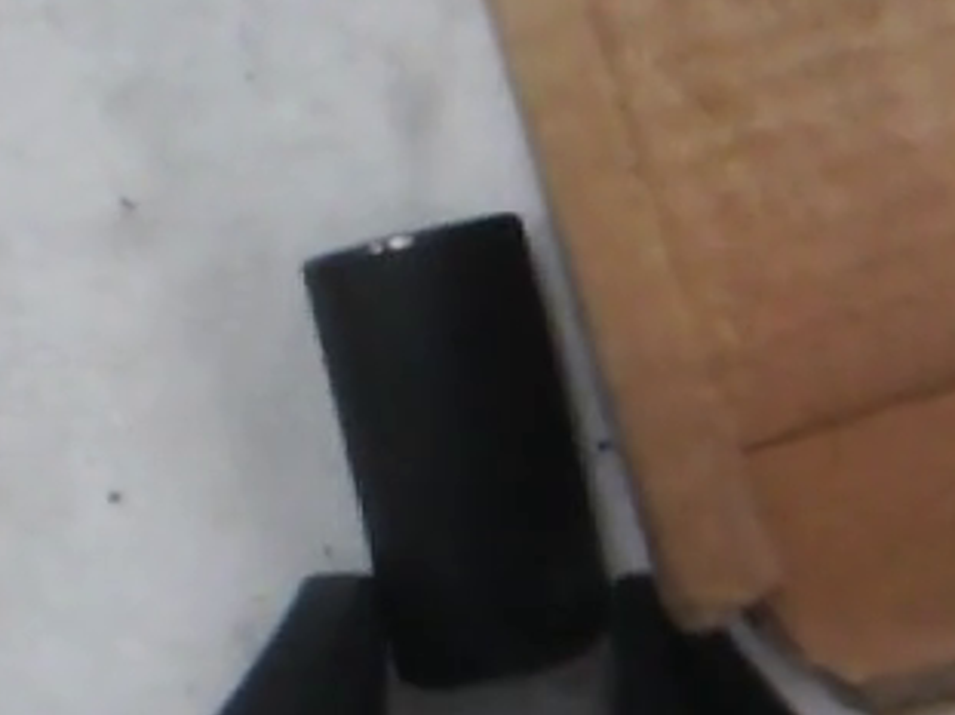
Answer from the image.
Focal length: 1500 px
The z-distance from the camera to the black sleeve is eleven centimetres.
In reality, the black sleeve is two centimetres wide.
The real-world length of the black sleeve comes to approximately three centimetres.
